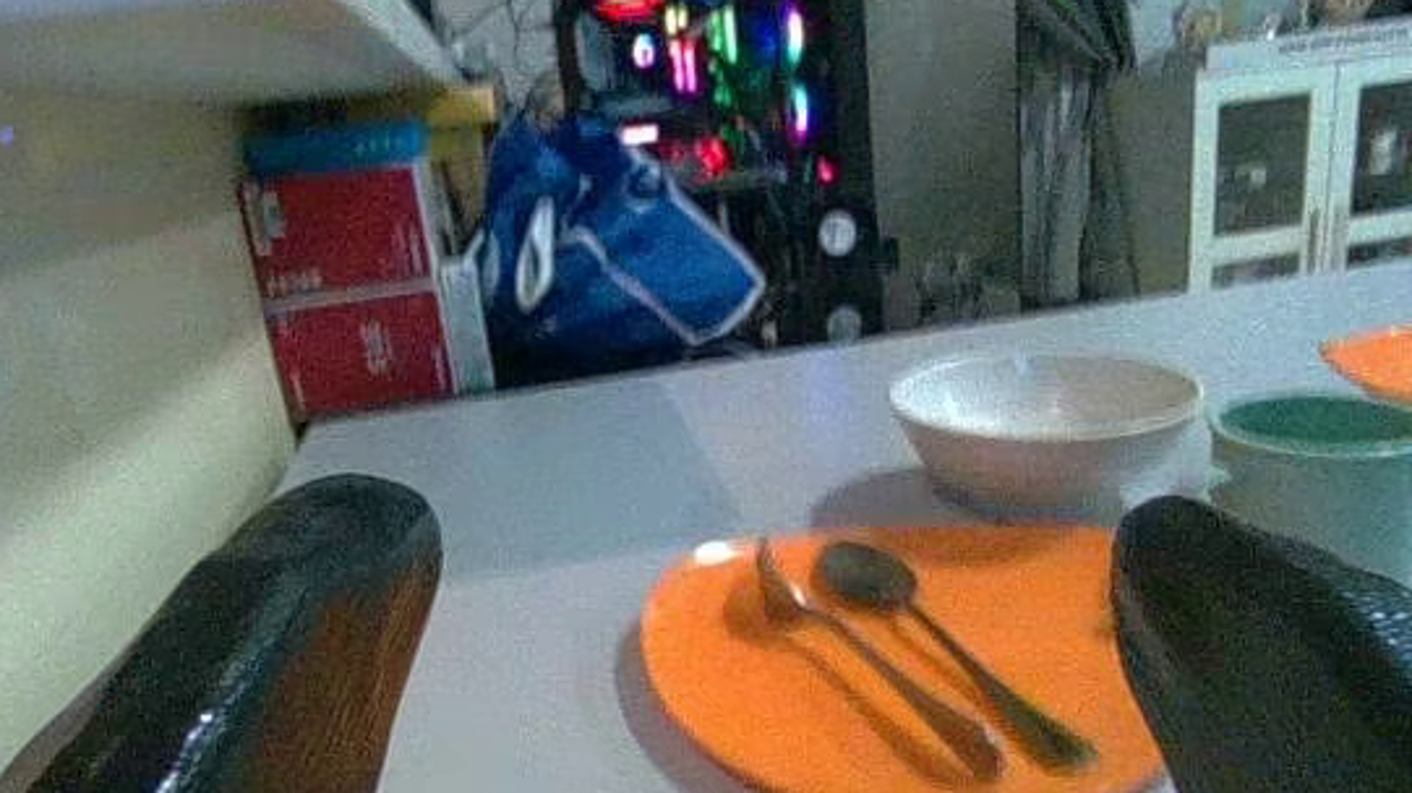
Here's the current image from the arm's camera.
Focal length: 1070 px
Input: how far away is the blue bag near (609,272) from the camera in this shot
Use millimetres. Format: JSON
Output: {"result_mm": 962}
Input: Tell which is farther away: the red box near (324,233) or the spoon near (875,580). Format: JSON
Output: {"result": "red box"}
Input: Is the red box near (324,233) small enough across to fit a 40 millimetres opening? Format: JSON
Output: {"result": false}
